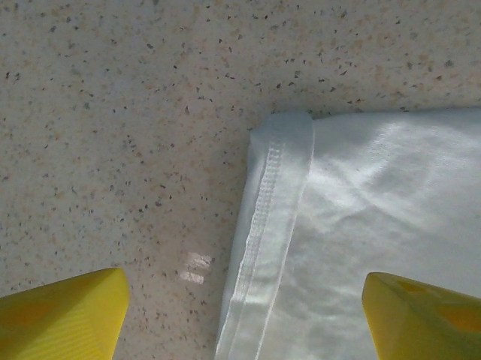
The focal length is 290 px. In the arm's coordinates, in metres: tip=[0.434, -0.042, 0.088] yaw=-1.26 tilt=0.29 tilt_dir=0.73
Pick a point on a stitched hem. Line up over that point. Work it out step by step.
Stitched hem: pixel (270, 195)
Where the gripper would land: (256, 236)
Offset right in the picture ≈ 0.006 m
Offset up in the picture ≈ 0.020 m
Picture right, in the arm's axes = (cos(yaw), sin(yaw)) = (cos(-1.26), sin(-1.26)) = (0.306, -0.952)
Picture up, in the arm's axes = (-sin(yaw), cos(yaw)) = (0.952, 0.306)
Move = offset right * picture right + offset up * picture up = 0.006 * (0.306, -0.952) + 0.020 * (0.952, 0.306) = (0.021, 0.000) m
Target = tip + move = (0.434, -0.042) + (0.021, 0.000) = (0.455, -0.042) m
Length of the move = sqrt(0.021^2 + 0.000^2) = 0.021 m
Already lined up (within 0.02 m)? 0.021 >= 0.02, so no
